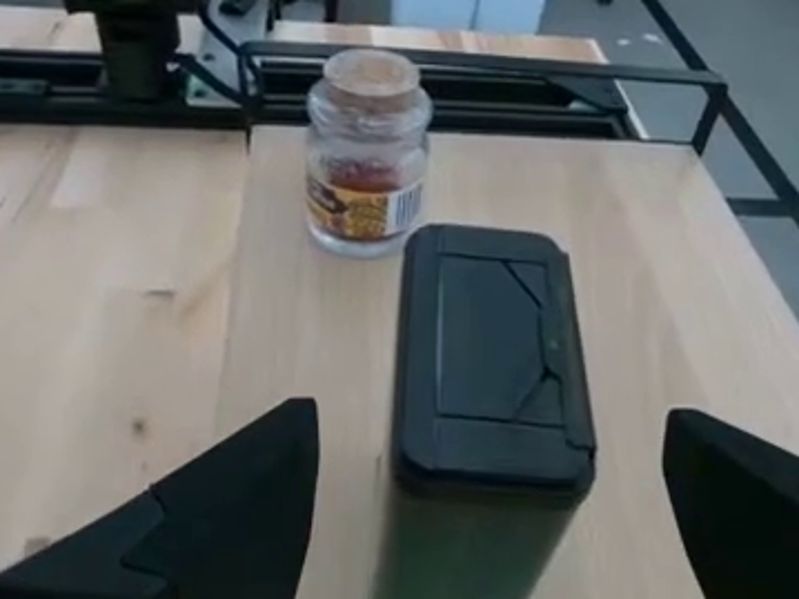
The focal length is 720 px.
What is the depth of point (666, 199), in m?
0.300
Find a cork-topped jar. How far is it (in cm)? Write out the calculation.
Pixel: (368, 103)
Endpoints: (369, 50), (369, 254)
Size in pixels = 254 − 50 = 204 px
True size ≈ 6.7 cm
Distance = focal length × true size ÷ size in pixels = 720 × 6.7 ÷ 204 = 23.6 cm
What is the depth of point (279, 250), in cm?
25.2
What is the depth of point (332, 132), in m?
0.226
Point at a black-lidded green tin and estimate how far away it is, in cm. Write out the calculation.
Pixel: (492, 426)
Endpoints: (392, 442), (593, 464)
Size in pixels = √((593 − 392)² + (464 − 442)²) = 202 px
True size ≈ 3.0 cm
Distance = focal length × true size ÷ size in pixels = 720 × 3.0 ÷ 202 = 10.7 cm
